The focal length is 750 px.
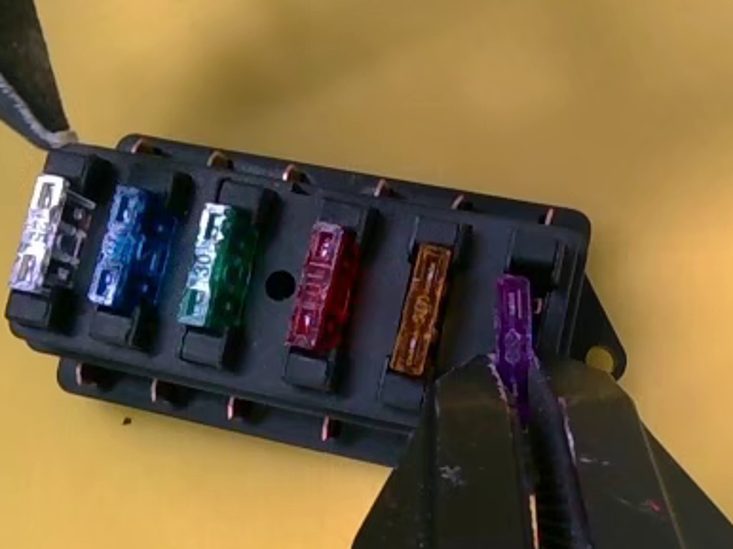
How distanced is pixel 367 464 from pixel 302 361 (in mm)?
28

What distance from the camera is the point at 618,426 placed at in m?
0.07

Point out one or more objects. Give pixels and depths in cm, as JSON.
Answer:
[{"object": "fuse box", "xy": [295, 287], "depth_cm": 12.1}, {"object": "purple fuse", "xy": [511, 323], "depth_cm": 10.6}]

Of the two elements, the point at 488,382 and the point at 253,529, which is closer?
the point at 488,382

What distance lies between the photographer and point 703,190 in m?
0.13

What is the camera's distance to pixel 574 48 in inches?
5.57

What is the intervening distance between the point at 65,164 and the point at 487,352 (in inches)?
2.95

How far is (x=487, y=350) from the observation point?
0.372 feet

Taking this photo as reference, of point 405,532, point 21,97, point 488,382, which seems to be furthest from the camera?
point 21,97

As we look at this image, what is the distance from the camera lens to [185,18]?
0.16 meters

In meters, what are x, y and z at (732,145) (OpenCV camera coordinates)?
(0.067, -0.024, 0.131)

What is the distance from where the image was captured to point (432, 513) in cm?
6.3

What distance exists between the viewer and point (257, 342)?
0.405ft

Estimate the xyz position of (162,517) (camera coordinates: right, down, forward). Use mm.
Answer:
(-37, 45, 140)

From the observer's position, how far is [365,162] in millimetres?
148

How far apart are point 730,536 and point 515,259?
60 mm

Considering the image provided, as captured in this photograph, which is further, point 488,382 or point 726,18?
point 726,18

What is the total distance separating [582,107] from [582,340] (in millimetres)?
46
